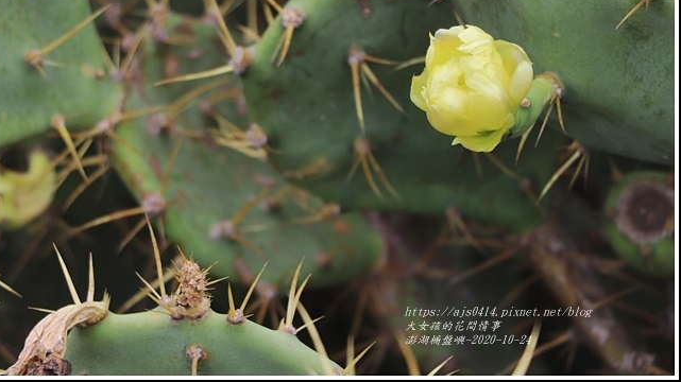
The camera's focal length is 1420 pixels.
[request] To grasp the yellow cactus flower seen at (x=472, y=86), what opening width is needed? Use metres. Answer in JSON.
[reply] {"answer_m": 0.050}
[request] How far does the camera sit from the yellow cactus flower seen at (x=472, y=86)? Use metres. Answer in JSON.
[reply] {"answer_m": 0.561}
